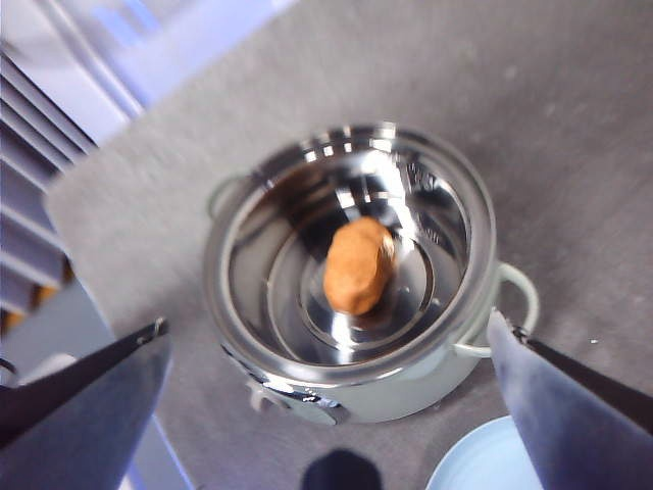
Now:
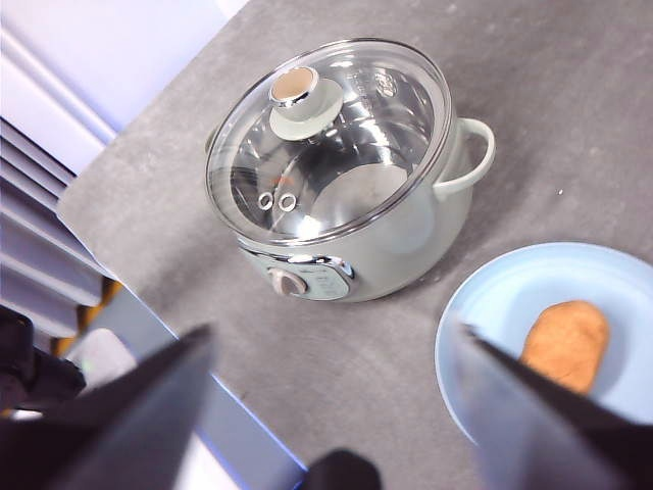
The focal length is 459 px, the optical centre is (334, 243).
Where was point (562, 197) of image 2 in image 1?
[595, 348]
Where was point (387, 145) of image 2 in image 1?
[413, 238]
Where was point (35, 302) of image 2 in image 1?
[20, 251]
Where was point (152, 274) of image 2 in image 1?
[129, 307]
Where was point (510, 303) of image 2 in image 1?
[511, 468]
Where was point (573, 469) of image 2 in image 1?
on the gripper
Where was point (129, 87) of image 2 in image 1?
[151, 49]
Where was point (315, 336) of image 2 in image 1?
[289, 439]
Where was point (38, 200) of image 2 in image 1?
[37, 151]
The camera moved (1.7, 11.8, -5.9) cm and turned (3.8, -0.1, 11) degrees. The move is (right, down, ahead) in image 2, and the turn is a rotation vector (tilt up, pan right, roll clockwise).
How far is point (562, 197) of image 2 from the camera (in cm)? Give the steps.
Match in image 1: (595, 348)
Lens distortion: small
Without the rotation = (595, 348) rotated by (-3.8, 0.1, -11) degrees = (618, 327)
Disparity in y = 327 − 197 = 130 px
Pixels from centre = 327 − 243 = 84 px
Depth = (focal length × move down − pixels from centre × move ahead) ÷ disparity = (459 × 11.8 − 84 × (-5.9)) ÷ 130 = (5416.2 − (-495.6)) ÷ 130 = 5911.8 ÷ 130 = 45.5 cm
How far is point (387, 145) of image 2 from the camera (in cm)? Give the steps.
Match in image 1: (413, 238)
Lens distortion: small
Without the rotation = (413, 238) rotated by (-3.8, 0.1, -11) degrees = (414, 253)
Disparity in y = 253 − 145 = 108 px
Pixels from centre = 253 − 243 = 10 px
Depth = (focal length × move down − pixels from centre × move ahead) ÷ disparity = (459 × 11.8 − 10 × (-5.9)) ÷ 108 = (5416.2 − (-59)) ÷ 108 = 5475.2 ÷ 108 = 50.7 cm
